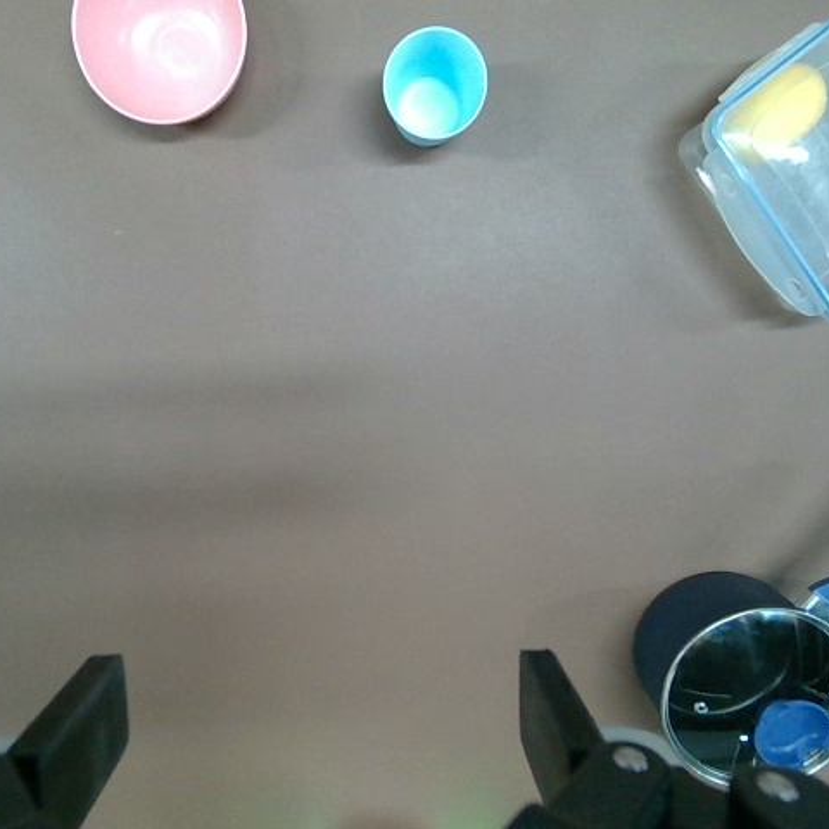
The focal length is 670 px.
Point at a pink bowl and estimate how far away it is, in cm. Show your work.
Position in the image: (161, 57)
Endpoints: (78, 63), (242, 63)
Apparent size = 242 − 78 = 164 px
Actual size ≈ 13.1 cm
Distance from the camera = focal length × actual size / apparent size = 670 × 13.1 / 164 = 53.5 cm
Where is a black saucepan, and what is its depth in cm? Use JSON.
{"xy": [745, 670], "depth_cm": 60.2}
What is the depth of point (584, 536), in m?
0.634
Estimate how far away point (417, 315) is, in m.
0.600
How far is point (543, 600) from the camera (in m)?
0.647
